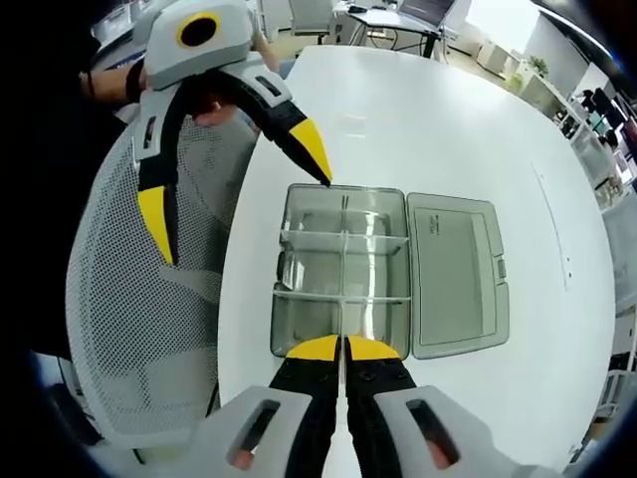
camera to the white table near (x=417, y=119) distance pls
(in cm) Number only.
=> 31.1
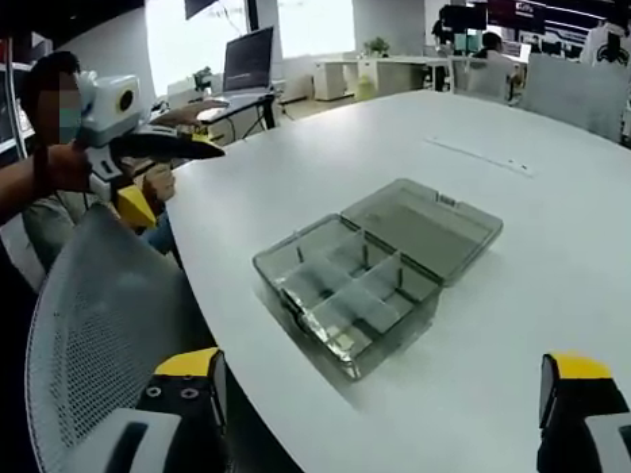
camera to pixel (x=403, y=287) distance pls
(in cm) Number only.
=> 28.2
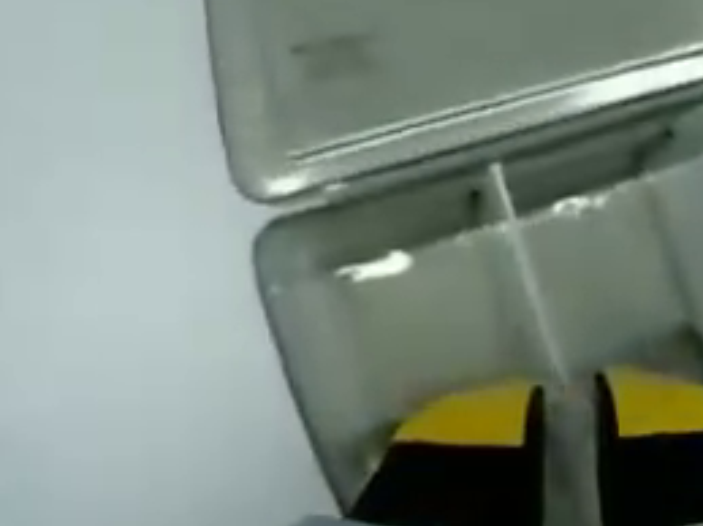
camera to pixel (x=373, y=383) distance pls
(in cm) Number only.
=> 12.4
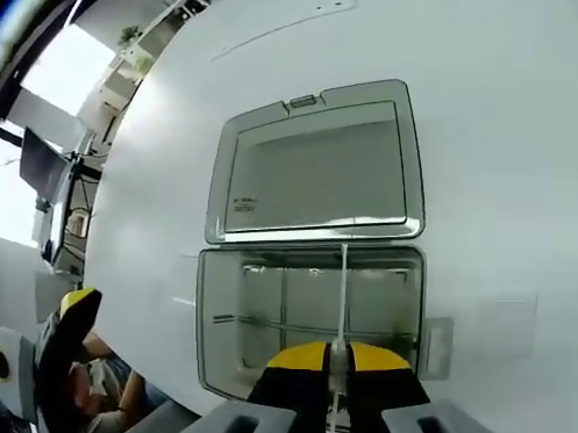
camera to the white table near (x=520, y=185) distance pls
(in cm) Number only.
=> 12.2
